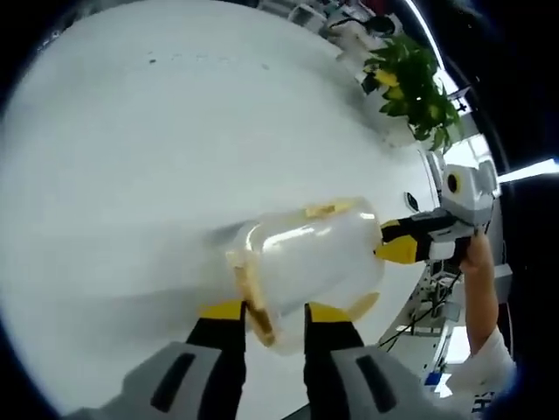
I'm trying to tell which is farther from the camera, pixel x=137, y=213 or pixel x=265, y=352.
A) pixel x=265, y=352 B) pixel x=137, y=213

A) pixel x=265, y=352

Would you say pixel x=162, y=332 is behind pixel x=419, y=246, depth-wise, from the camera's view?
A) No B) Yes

A) No

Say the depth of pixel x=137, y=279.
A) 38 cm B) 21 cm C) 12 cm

C) 12 cm

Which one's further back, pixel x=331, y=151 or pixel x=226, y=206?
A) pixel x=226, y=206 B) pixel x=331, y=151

B) pixel x=331, y=151

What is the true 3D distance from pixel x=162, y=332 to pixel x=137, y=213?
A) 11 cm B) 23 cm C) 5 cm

A) 11 cm

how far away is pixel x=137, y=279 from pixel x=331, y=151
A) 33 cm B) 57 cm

A) 33 cm

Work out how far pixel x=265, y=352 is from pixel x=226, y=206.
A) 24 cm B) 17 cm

B) 17 cm

